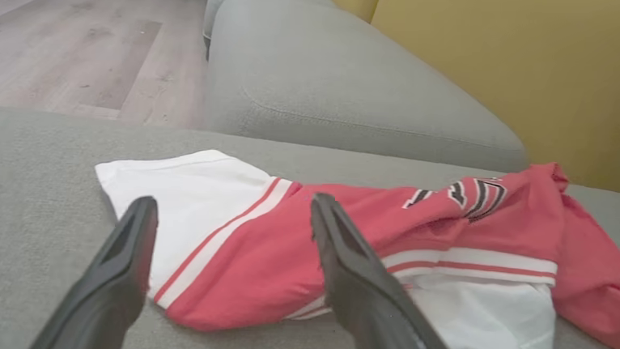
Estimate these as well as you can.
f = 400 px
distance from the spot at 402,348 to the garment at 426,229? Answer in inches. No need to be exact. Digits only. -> 8
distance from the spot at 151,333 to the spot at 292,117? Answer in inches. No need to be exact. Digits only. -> 19
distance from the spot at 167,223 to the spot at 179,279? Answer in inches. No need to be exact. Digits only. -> 2
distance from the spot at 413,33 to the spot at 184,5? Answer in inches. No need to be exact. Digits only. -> 79
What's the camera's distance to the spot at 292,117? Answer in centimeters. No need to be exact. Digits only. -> 64
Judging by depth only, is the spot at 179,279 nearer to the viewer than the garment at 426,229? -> yes
